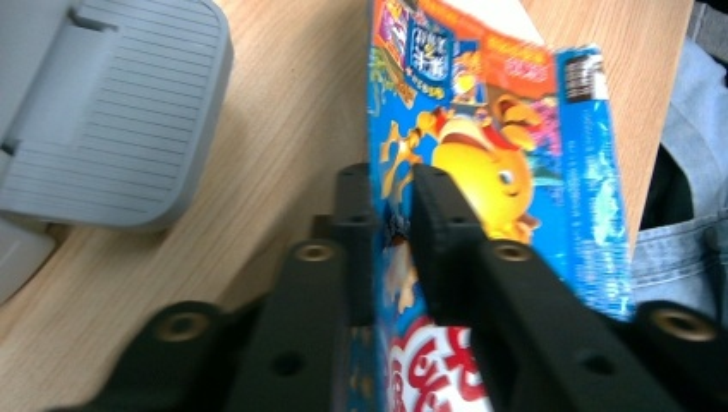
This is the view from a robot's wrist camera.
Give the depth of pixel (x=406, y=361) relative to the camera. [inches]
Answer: 4.1 inches
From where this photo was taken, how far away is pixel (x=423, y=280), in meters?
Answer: 0.090 meters
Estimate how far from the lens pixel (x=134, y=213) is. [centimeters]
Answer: 8.7 centimeters
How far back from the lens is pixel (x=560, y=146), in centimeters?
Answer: 15.5 centimeters
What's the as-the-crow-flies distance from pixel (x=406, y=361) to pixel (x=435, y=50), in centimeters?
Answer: 11.3 centimeters
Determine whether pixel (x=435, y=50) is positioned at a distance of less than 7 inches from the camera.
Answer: yes
